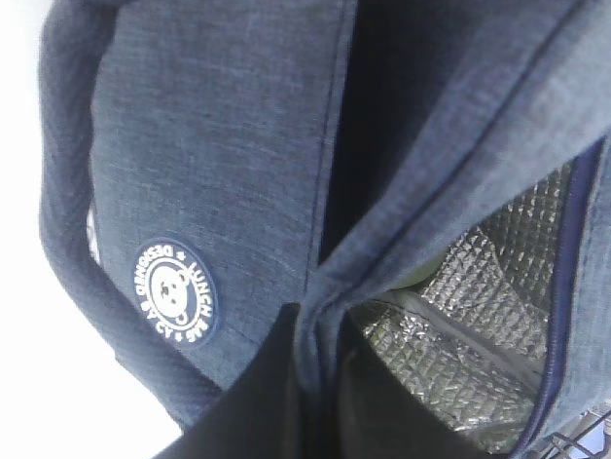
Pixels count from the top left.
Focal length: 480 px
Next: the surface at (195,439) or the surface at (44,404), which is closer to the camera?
The surface at (195,439).

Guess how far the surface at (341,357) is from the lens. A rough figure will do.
4 in.

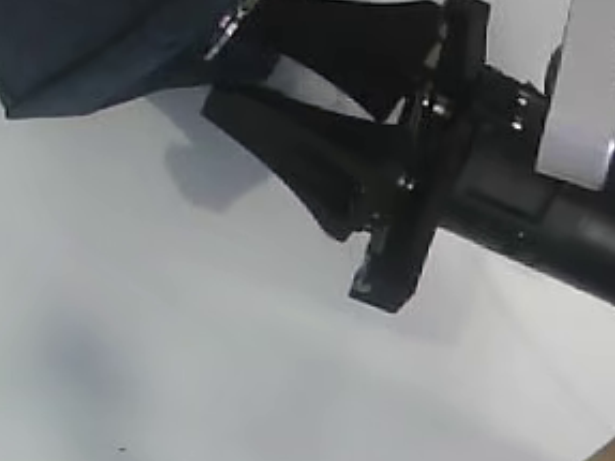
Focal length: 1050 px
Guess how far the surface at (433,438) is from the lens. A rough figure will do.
19 in.

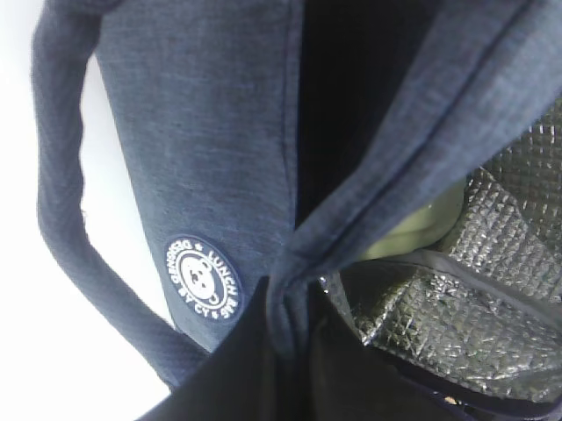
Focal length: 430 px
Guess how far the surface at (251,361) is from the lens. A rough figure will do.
3 in.

